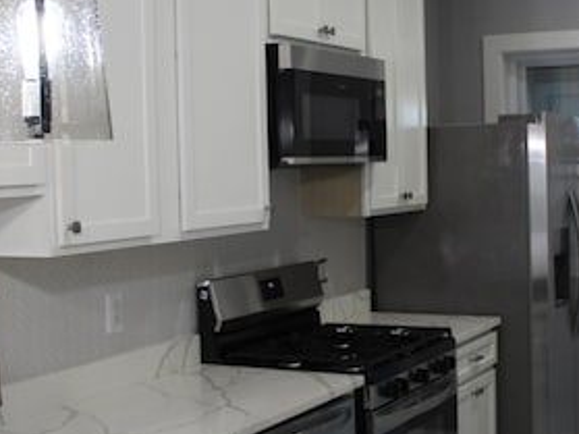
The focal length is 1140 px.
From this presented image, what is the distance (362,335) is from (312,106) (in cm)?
90

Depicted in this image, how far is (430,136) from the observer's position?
4795 mm

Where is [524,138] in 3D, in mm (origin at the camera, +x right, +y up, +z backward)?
(955, 321, -4590)

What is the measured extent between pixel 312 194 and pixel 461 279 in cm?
83

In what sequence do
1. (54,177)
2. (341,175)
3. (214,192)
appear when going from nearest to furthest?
(54,177)
(214,192)
(341,175)

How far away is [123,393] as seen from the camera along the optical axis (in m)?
3.30

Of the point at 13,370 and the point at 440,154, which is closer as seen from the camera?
the point at 13,370

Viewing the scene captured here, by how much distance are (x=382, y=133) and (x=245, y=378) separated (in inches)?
47.2

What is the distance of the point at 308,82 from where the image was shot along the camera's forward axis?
3700mm

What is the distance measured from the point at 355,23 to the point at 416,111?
62 centimetres

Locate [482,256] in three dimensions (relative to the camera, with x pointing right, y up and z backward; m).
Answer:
(0.80, -0.16, -4.71)

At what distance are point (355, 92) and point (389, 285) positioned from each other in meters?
1.20

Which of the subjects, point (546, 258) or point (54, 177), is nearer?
point (54, 177)

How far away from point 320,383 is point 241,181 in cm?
66

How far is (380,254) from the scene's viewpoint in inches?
196

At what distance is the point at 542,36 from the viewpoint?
5578 mm

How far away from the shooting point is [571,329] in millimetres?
4952

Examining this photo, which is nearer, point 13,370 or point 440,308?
point 13,370

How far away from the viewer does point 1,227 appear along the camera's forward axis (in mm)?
2805

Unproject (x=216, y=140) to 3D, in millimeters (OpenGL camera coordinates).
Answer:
(-213, 227, -3373)

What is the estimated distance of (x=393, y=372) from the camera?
362 centimetres

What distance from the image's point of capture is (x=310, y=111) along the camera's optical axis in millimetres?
3722

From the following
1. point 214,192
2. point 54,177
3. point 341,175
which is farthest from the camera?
point 341,175
